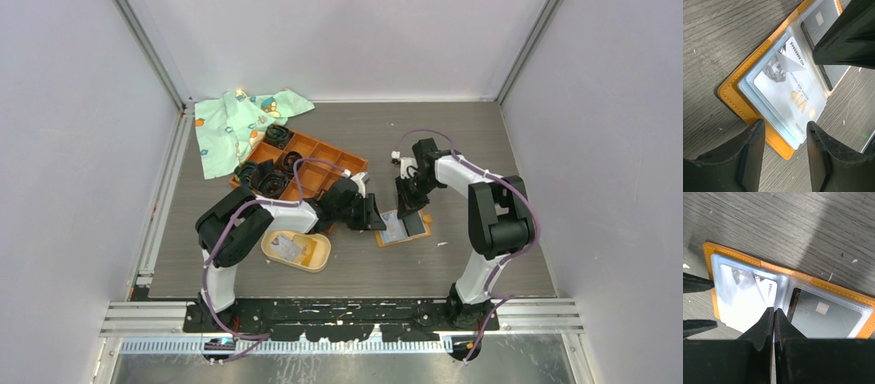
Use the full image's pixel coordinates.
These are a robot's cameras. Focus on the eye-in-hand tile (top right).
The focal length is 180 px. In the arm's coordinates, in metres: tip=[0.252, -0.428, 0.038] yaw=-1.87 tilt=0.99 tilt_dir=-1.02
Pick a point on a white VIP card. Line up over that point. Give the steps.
White VIP card: pixel (786, 90)
Where the gripper would land: (776, 120)
Gap right in the image: about 0.009 m
Gap up in the image: about 0.025 m
Image right, in the arm's axes = (cos(yaw), sin(yaw)) = (cos(-1.87), sin(-1.87)) = (-0.295, -0.956)
Image up, in the arm's axes = (-sin(yaw), cos(yaw)) = (0.956, -0.295)
Move = gap right * image right + gap up * image up = 0.009 * (-0.295, -0.956) + 0.025 * (0.956, -0.295) = (0.021, -0.016) m
New position = tip + move = (0.252, -0.428) + (0.021, -0.016) = (0.273, -0.444) m
Length of the move = sqrt(0.021^2 + (-0.016)^2) = 0.026 m
Already lined up (within 0.02 m)? 0.026 >= 0.02, so no
